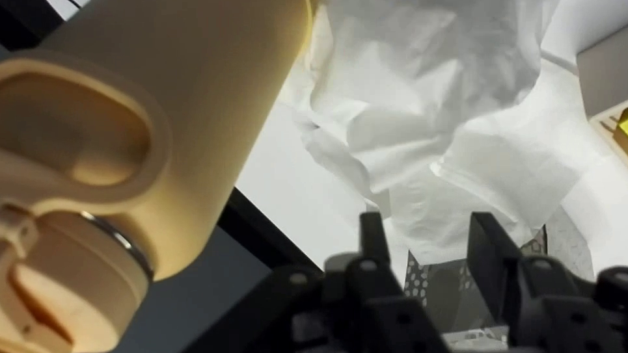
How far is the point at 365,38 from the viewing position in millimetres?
270

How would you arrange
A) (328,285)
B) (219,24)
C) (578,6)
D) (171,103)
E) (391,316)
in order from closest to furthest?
1. (391,316)
2. (328,285)
3. (171,103)
4. (219,24)
5. (578,6)

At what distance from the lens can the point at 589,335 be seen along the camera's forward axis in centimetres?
8.9

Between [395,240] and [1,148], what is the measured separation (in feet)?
0.950

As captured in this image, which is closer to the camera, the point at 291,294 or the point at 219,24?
the point at 291,294

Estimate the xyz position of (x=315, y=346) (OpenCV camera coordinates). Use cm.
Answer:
(0.1, 4.2, 11.8)

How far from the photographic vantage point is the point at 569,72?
0.306 metres

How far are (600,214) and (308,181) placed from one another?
249 mm

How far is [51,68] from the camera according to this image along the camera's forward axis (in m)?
0.144

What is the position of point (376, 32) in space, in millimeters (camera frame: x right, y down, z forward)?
(35, -81, 269)

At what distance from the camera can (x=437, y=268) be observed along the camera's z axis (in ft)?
1.239

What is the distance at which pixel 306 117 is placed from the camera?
0.373 meters

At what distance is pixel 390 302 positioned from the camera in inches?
3.99

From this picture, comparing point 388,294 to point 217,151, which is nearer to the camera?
point 388,294

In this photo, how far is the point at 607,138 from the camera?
0.858 ft

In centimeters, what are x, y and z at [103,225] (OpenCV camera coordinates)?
(-6.1, 1.4, 14.1)

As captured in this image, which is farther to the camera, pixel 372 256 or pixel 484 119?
pixel 484 119

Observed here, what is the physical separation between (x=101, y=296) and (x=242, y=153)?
7.8 centimetres

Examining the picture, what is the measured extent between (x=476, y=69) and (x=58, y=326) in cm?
22.8

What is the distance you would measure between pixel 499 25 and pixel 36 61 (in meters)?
0.248

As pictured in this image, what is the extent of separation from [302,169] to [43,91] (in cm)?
28.8

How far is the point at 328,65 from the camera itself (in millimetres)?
287

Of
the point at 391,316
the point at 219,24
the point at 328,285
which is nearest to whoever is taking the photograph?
the point at 391,316
